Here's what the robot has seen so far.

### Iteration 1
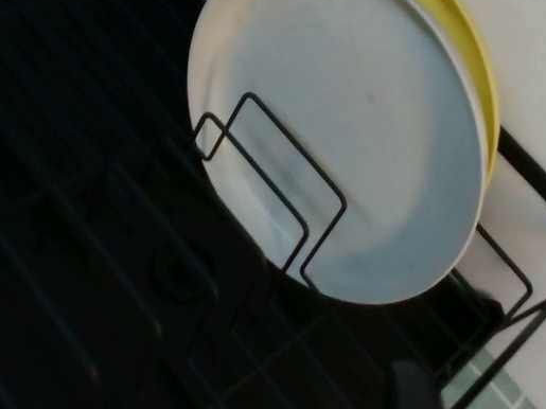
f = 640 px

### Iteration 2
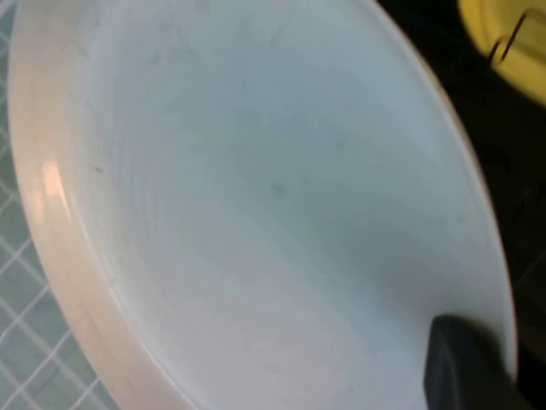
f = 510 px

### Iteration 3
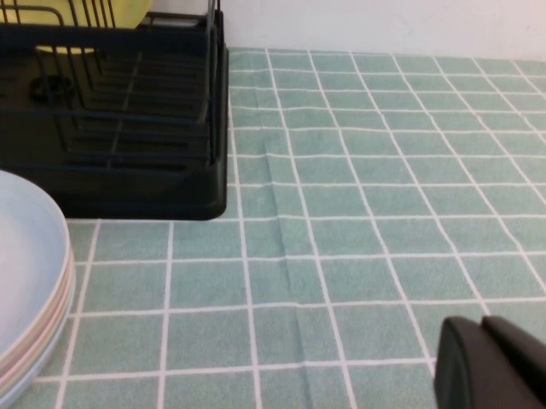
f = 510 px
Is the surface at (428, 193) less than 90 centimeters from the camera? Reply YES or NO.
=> YES.
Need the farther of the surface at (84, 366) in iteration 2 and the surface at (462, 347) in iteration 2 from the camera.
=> The surface at (84, 366) in iteration 2.
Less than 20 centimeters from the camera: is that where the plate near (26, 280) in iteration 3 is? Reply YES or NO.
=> NO.
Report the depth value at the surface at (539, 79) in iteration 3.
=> 61.0 centimeters.
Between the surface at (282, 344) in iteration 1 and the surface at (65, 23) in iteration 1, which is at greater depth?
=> The surface at (65, 23) in iteration 1.
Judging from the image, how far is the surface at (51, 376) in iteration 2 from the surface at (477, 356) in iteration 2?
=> 45.2 centimeters.
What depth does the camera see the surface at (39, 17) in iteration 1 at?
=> 47.7 centimeters.
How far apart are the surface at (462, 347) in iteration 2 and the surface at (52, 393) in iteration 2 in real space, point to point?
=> 44.8 centimeters.
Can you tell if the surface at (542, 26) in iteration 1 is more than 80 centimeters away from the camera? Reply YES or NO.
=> NO.
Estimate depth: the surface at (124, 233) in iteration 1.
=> 41.9 centimeters.
